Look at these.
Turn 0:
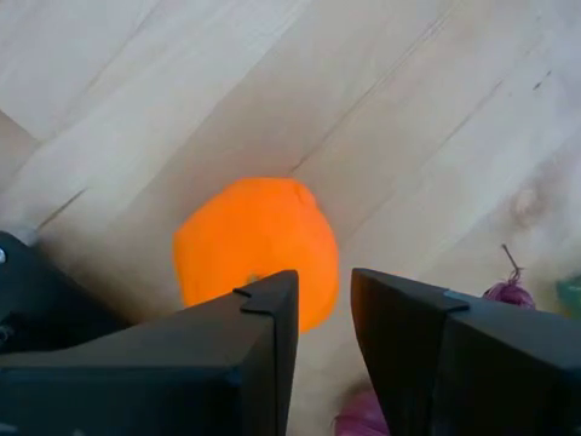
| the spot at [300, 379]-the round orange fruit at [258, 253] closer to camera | the round orange fruit at [258, 253] |
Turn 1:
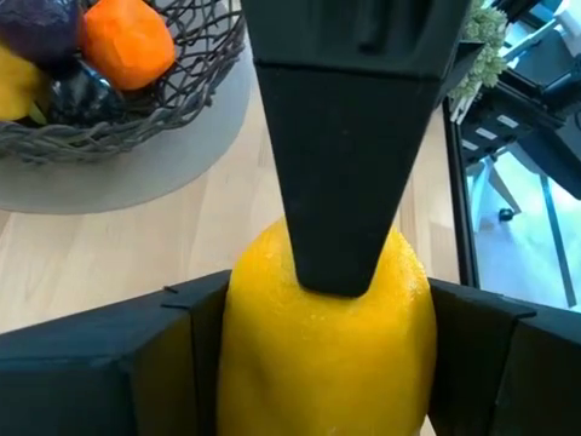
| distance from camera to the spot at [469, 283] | 47 centimetres |
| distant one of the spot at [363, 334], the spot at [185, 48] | the spot at [185, 48] |
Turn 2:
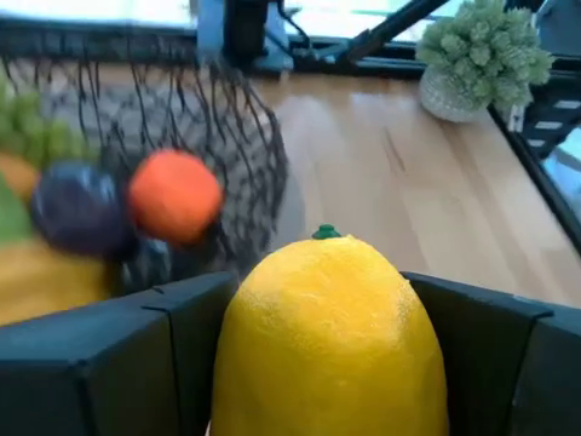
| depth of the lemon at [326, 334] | 8 centimetres |
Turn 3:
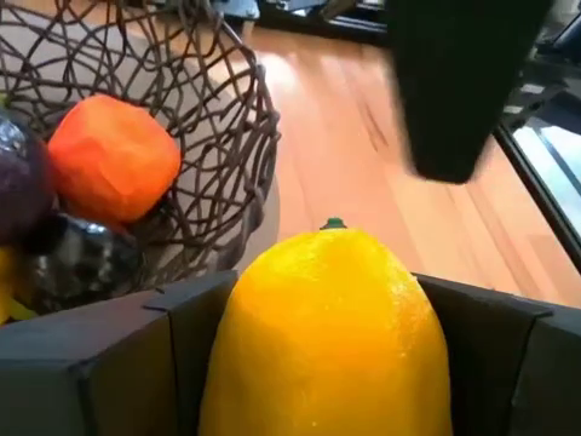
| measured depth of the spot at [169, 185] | 25 centimetres |
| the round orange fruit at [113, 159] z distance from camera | 22 centimetres |
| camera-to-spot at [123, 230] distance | 21 centimetres |
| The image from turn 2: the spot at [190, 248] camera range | 33 centimetres |
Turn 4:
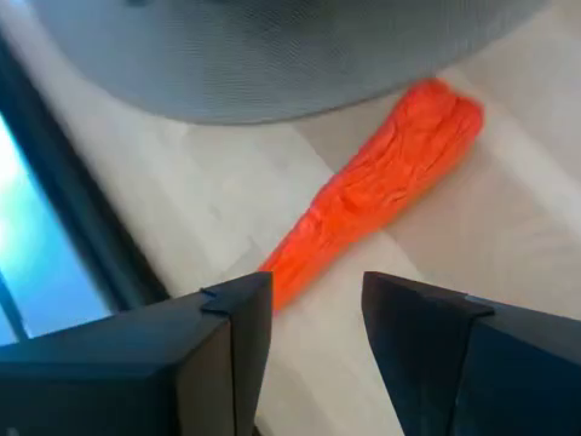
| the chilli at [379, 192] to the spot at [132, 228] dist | 14 centimetres |
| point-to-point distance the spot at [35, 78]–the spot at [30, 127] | 4 centimetres |
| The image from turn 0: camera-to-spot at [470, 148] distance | 22 centimetres |
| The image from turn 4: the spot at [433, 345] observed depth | 7 centimetres |
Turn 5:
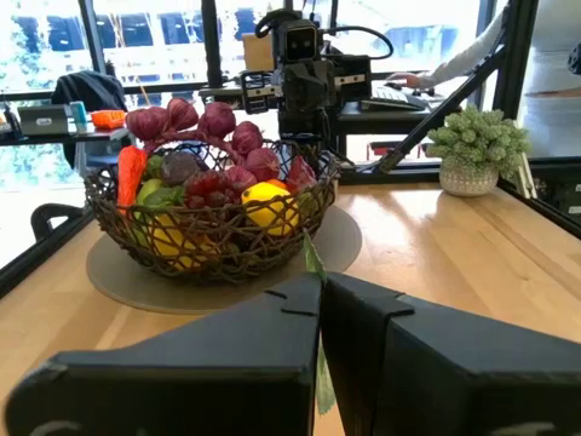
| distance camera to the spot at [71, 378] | 4 centimetres |
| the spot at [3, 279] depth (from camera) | 44 centimetres |
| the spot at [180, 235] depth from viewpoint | 40 centimetres |
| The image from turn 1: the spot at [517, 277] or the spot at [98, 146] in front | the spot at [98, 146] |
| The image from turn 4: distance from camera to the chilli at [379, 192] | 15 centimetres |
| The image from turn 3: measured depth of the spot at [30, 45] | 29 centimetres |
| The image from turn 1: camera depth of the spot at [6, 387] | 4 centimetres |
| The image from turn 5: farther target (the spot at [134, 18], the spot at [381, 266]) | the spot at [134, 18] |
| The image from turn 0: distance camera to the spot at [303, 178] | 20 centimetres |
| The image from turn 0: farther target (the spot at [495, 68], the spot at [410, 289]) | the spot at [495, 68] |
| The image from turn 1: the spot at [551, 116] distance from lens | 70 centimetres |
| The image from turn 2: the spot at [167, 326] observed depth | 6 centimetres |
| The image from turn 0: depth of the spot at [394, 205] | 22 centimetres |
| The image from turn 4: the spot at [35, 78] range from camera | 26 centimetres |
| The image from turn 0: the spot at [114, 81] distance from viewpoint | 17 centimetres |
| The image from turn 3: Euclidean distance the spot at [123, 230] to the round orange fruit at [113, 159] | 4 centimetres |
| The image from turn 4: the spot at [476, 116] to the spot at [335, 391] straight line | 12 centimetres |
